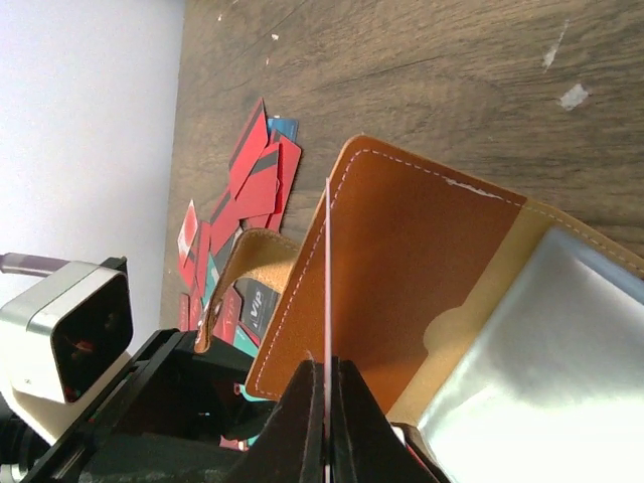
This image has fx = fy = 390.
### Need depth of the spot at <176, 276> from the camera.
~0.582 meters

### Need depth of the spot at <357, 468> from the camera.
~0.053 meters

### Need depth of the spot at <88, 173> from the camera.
~0.643 meters

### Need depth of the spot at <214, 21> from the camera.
~0.478 meters

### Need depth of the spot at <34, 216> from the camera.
~0.613 meters

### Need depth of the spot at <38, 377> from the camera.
~0.148 meters

